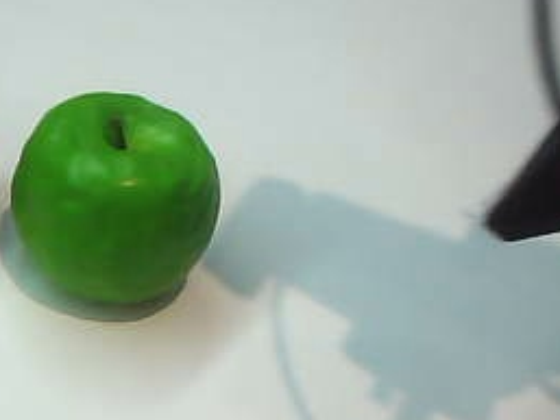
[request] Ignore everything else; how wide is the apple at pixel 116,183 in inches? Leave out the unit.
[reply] 3.0
